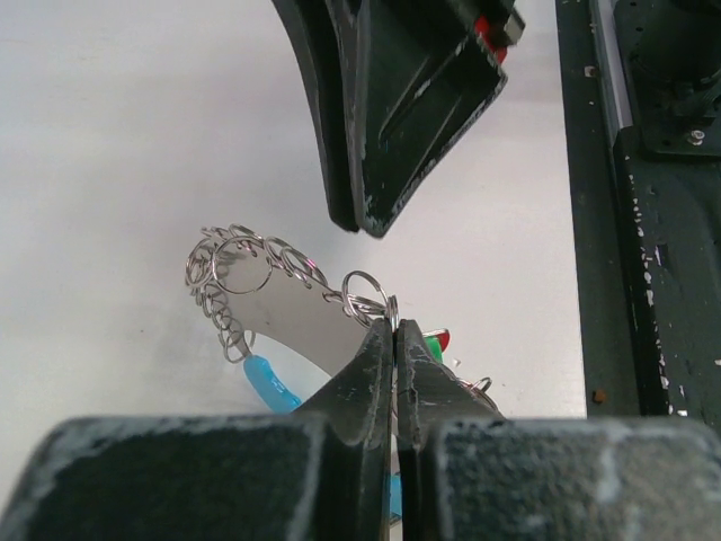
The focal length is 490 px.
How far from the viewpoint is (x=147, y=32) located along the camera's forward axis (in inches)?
19.62

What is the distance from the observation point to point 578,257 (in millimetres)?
307

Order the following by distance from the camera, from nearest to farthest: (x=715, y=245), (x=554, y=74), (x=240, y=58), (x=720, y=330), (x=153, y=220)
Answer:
(x=720, y=330)
(x=715, y=245)
(x=153, y=220)
(x=554, y=74)
(x=240, y=58)

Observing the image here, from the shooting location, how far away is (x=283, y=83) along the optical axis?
427 mm

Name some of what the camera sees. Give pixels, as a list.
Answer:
- blue band (265, 383)

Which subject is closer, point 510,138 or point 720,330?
point 720,330

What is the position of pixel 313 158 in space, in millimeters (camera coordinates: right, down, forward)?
(-35, -85, 374)

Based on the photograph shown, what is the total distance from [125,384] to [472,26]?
0.856ft

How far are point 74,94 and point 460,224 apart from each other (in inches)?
14.48

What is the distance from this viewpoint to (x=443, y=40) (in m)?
0.178

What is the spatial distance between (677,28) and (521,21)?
22.6cm

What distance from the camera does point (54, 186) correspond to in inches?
15.34

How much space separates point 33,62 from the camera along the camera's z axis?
487 millimetres

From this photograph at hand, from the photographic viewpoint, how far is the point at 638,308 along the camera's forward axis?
0.280 meters

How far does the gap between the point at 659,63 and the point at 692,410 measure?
25.9cm

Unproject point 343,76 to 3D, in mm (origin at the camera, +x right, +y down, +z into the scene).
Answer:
(-6, -70, 177)

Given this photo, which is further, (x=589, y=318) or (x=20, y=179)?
(x=20, y=179)

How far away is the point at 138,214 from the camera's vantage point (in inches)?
14.28
